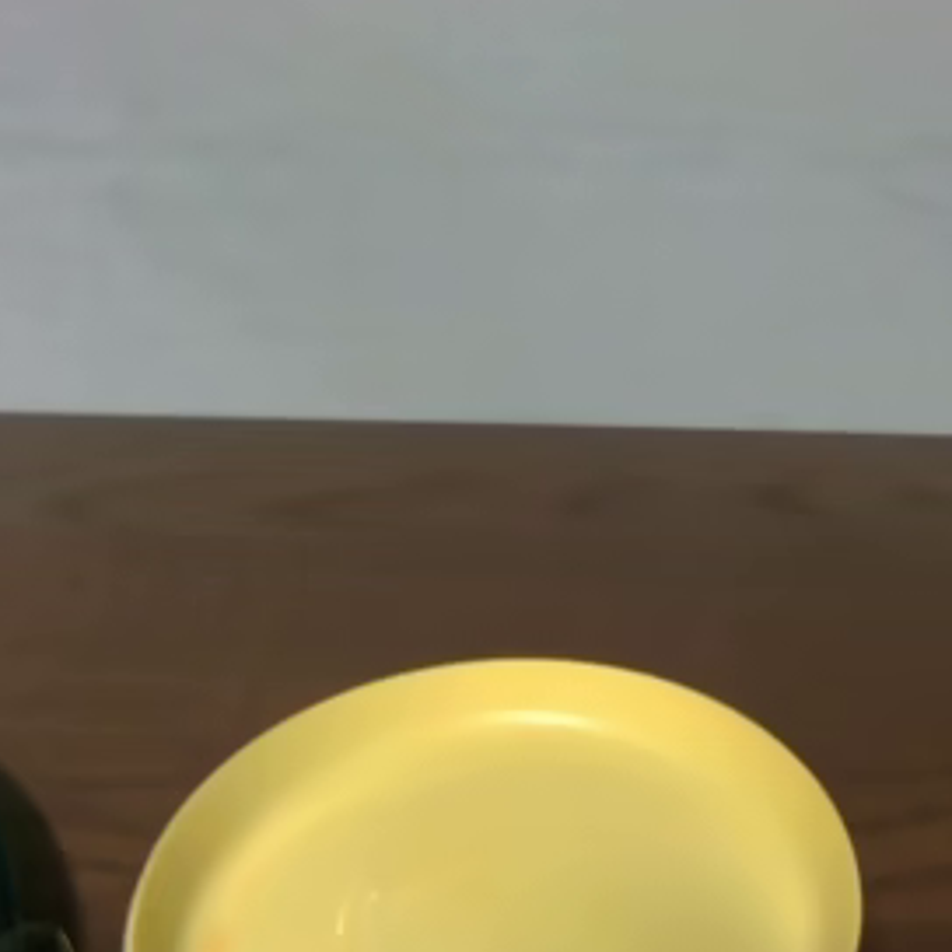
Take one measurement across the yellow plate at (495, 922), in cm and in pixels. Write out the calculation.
Physical size ≈ 17.9 cm
Edge pixels: (127, 934), (855, 934)
Apparent size = 855 - 127 = 728 px
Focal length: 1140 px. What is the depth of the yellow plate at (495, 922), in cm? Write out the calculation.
Distance from the camera = focal length · physical size / apparent size = 1140 · 17.9 / 728 = 28.0 cm
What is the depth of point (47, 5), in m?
0.512
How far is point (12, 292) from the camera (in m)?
0.577
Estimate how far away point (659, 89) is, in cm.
53.7
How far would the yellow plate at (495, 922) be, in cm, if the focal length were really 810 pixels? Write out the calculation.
Distance from the camera = focal length · physical size / apparent size = 810 · 17.9 / 728 = 19.9 cm
